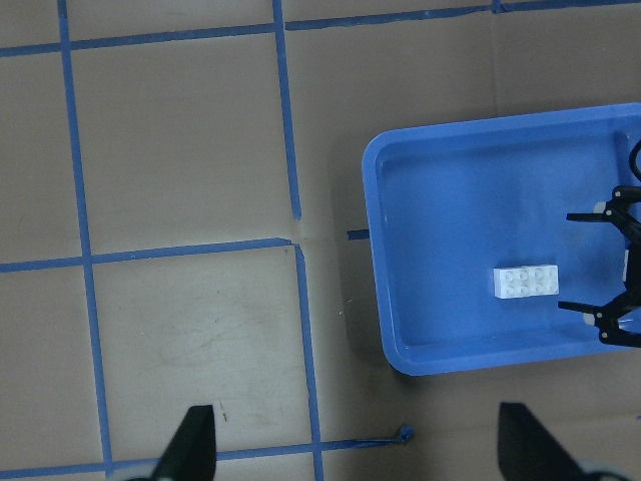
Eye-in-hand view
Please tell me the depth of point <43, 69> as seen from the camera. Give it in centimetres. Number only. 52.2
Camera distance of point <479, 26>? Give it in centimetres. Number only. 52.6
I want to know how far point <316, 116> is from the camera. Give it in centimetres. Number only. 52.7
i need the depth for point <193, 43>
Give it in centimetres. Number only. 52.3
